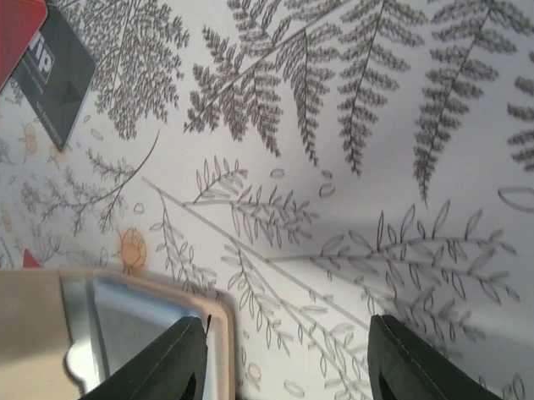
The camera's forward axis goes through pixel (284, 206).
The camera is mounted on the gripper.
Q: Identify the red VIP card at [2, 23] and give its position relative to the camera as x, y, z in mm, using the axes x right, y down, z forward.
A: (-144, -94, 184)
